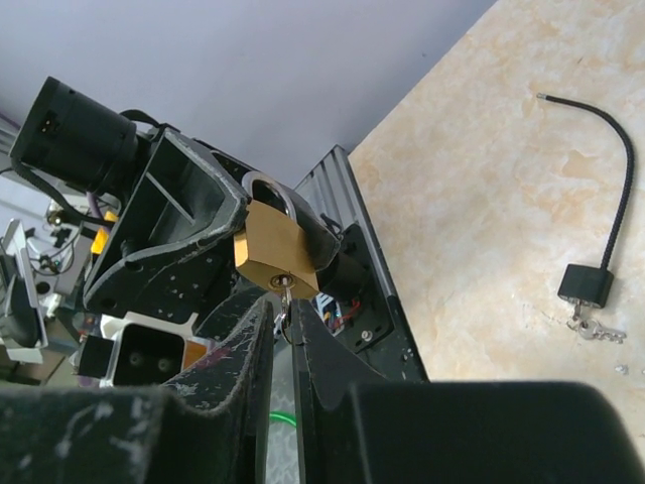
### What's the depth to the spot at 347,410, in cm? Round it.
4 cm

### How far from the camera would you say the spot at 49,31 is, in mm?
606 mm

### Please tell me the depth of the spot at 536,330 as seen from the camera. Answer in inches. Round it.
16 in

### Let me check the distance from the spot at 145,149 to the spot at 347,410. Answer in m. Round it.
0.29 m

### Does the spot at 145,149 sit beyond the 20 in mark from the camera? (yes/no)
No

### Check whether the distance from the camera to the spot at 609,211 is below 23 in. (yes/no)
Yes

